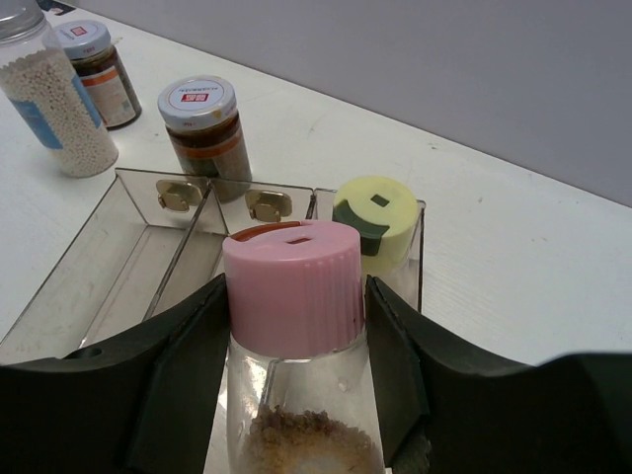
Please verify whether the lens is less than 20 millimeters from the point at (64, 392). no
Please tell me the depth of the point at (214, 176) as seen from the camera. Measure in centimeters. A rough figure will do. 34 centimeters
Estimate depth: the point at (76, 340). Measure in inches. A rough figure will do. 11 inches
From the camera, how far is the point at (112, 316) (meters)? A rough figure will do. 0.30 meters
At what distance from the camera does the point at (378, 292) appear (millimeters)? 127 millimeters
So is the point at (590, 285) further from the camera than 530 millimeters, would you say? no
